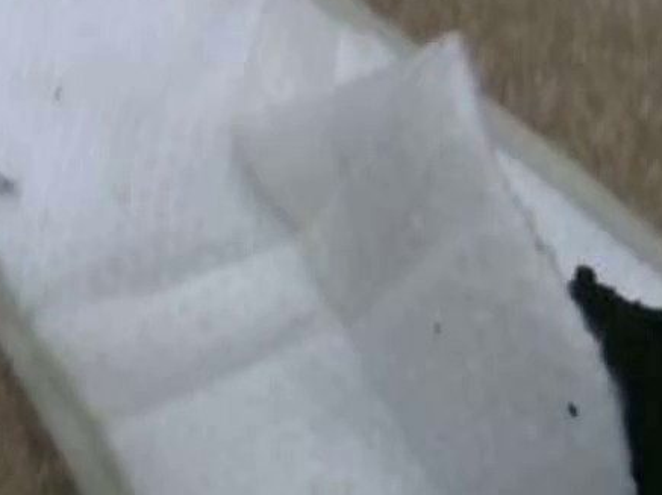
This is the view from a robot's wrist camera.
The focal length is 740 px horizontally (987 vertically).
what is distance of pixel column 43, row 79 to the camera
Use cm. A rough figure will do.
15cm, roughly.
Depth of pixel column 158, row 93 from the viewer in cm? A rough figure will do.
Close to 16cm.
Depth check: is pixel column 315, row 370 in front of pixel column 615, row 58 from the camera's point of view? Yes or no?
Yes.
